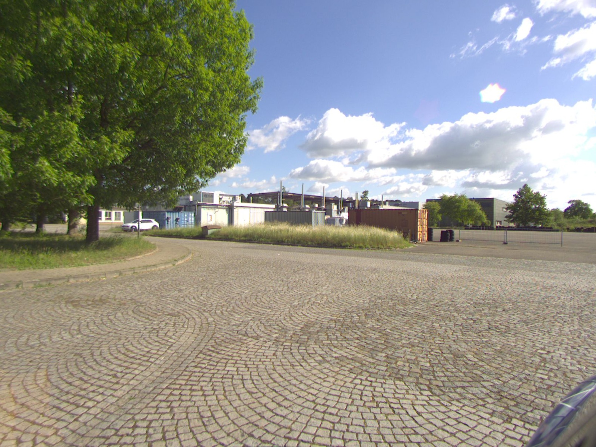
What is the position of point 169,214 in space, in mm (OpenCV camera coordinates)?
(-17236, -1185, 48587)

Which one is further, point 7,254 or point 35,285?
point 7,254

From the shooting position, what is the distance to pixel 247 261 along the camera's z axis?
1375 centimetres

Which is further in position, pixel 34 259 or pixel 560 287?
pixel 34 259

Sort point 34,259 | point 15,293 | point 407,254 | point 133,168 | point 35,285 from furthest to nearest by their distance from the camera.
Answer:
1. point 407,254
2. point 133,168
3. point 34,259
4. point 35,285
5. point 15,293

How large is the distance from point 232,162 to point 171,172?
286 centimetres

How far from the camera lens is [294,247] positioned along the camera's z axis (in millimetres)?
21053

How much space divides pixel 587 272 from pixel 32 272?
15955 mm

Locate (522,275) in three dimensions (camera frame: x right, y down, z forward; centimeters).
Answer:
(649, 144, 1121)

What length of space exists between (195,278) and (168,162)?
472 centimetres

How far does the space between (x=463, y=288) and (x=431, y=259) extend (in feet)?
22.9

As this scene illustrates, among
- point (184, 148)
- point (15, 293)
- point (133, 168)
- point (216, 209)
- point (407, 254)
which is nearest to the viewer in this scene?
point (15, 293)

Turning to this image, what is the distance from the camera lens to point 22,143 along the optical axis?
27.0 feet

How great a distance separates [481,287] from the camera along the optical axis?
875cm

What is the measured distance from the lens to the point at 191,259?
1424 centimetres

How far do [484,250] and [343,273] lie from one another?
1386 centimetres

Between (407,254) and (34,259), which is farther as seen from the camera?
(407,254)

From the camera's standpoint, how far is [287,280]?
30.5 feet

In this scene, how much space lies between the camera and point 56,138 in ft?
27.4

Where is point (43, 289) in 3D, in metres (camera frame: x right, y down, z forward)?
(-5.24, 1.32, 7.29)

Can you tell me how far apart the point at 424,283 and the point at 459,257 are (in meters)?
8.39

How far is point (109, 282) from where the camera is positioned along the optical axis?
8.54 metres

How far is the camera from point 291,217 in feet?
120
